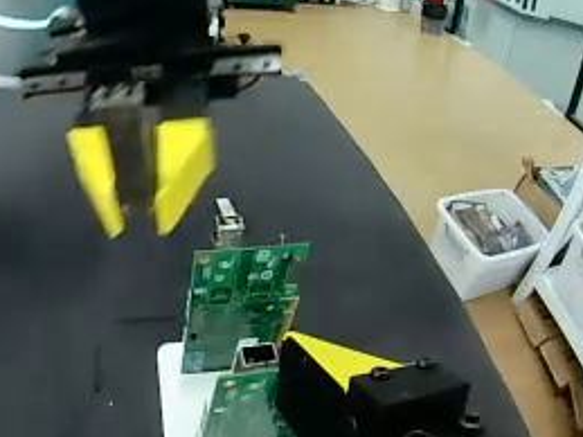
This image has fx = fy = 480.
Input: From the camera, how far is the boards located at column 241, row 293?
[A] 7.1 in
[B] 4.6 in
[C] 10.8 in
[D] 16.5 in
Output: [C] 10.8 in
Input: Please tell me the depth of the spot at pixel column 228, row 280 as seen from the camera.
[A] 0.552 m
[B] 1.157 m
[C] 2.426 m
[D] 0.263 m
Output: [D] 0.263 m
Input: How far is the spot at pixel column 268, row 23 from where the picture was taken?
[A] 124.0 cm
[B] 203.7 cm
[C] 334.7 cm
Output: [C] 334.7 cm
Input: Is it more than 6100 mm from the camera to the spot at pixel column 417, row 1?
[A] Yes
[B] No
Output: [B] No
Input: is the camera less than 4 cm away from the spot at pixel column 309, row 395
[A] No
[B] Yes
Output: [A] No
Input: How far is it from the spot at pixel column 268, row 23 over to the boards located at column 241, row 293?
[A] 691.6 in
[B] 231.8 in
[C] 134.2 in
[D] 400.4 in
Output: [C] 134.2 in
